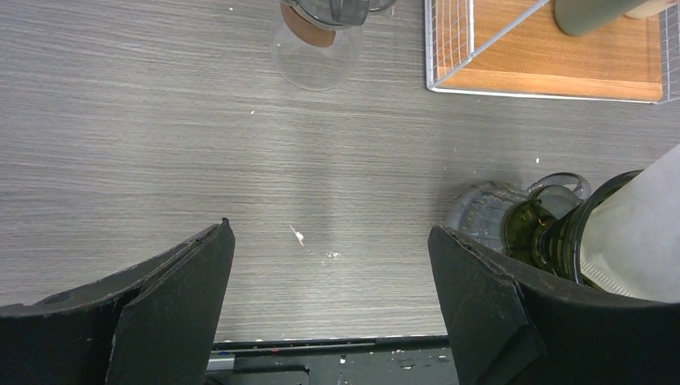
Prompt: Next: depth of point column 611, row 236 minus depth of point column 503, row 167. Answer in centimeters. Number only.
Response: -18.9

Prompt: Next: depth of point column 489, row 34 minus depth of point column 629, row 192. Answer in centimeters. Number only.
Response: 17.8

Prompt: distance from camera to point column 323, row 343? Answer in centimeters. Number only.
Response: 33.8

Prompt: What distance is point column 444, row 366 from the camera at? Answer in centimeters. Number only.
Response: 35.9

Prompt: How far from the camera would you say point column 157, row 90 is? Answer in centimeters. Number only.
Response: 31.6

